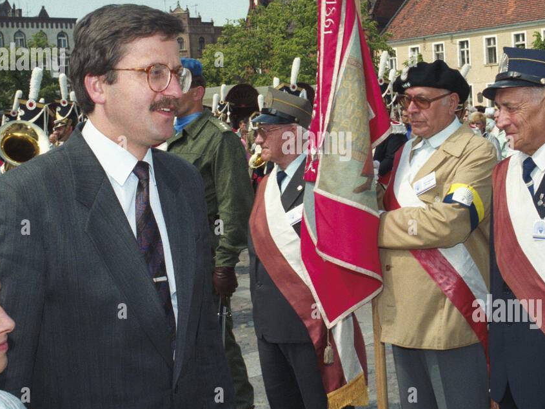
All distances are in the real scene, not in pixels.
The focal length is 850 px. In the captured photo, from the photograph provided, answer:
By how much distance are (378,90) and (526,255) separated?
51.4 inches

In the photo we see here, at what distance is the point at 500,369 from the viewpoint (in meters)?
3.46

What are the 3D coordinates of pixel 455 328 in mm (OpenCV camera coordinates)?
(861, 586, 3992)

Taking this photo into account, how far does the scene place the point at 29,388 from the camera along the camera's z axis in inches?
96.1

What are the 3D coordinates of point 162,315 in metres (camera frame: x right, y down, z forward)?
(-0.31, 0.32, 2.48)

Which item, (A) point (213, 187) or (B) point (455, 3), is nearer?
(A) point (213, 187)

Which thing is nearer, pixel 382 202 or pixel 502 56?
pixel 502 56

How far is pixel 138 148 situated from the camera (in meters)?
2.64

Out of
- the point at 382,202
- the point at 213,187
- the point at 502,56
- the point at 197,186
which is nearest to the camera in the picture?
the point at 197,186

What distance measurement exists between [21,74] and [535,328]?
54318mm

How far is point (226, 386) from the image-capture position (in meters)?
2.84

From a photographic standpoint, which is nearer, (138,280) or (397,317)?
(138,280)

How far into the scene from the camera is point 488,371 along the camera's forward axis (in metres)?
3.85

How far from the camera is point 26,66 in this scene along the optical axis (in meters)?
14.2

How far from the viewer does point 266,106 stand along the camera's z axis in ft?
16.2

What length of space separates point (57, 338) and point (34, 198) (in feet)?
1.31

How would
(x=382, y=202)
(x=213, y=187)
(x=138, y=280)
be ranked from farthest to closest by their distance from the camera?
1. (x=213, y=187)
2. (x=382, y=202)
3. (x=138, y=280)

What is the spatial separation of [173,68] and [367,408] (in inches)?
143

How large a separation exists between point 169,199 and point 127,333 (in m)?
0.47

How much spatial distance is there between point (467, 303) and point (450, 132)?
873 mm

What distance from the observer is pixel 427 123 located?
4.29 m

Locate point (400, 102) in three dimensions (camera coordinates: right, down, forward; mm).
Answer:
(717, -574, 4725)

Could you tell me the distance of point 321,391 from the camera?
4.48m
